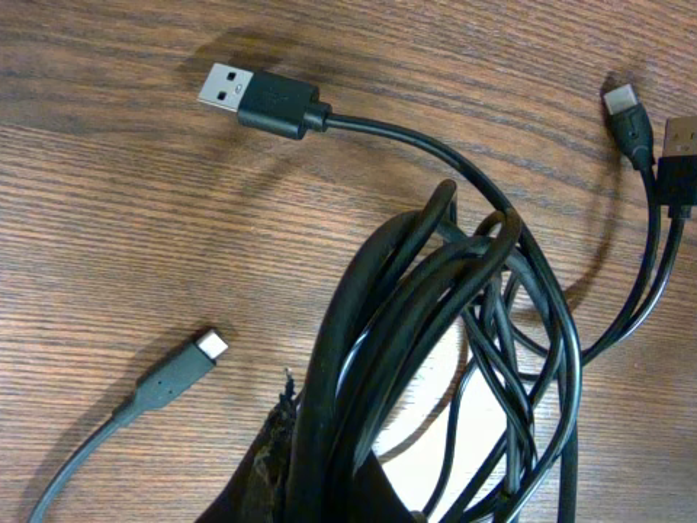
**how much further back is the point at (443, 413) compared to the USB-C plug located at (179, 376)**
around 36 millimeters

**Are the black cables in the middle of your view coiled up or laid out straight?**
They are coiled up in a loose bundle.

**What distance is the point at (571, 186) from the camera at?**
around 171 millimeters

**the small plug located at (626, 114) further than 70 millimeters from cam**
yep

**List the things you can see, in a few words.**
black cables, USB plugs, wooden surface

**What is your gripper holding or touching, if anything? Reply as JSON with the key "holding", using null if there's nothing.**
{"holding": "bundle of black cables"}

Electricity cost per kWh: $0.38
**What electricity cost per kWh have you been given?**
$0.38 per kWh

